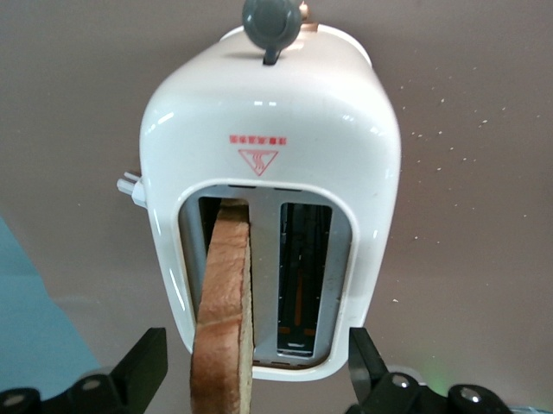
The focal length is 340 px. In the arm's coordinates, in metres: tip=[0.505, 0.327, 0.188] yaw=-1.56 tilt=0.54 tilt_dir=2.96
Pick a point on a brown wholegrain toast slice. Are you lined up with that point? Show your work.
Brown wholegrain toast slice: at (223, 340)
Going straight down, the gripper lands at: (258, 337)
Error right in the image ≈ -0.009 m
Error up in the image ≈ 0.028 m
Image right, in the arm's axes = (cos(yaw), sin(yaw)) = (cos(-1.56), sin(-1.56)) = (0.011, -1.000)
Image up, in the arm's axes = (-sin(yaw), cos(yaw)) = (1.000, 0.011)
Move = error right × image right + error up × image up = -0.009 × (0.011, -1.000) + 0.028 × (1.000, 0.011) = (0.028, 0.009) m
Target = tip + move = (0.505, 0.327) + (0.028, 0.009) = (0.533, 0.336) m
Length of the move = √(0.028² + 0.009²) = 0.029 m
Lined up (within 0.02 m)? 0.029 ≥ 0.02, so no
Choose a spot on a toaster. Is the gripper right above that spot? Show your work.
Toaster: at (292, 137)
Going straight down, the gripper lands at: (258, 337)
Error right in the image ≈ 0.014 m
Error up in the image ≈ 0.090 m
Image right, in the arm's axes = (cos(yaw), sin(yaw)) = (cos(-1.56), sin(-1.56)) = (0.011, -1.000)
Image up, in the arm's axes = (-sin(yaw), cos(yaw)) = (1.000, 0.011)
Move = error right × image right + error up × image up = 0.014 × (0.011, -1.000) + 0.090 × (1.000, 0.011) = (0.090, -0.013) m
Target = tip + move = (0.505, 0.327) + (0.090, -0.013) = (0.595, 0.314) m
Length of the move = √(0.090² + (-0.013)²) = 0.091 m
Lined up (within 0.02 m)? 0.091 ≥ 0.02, so no
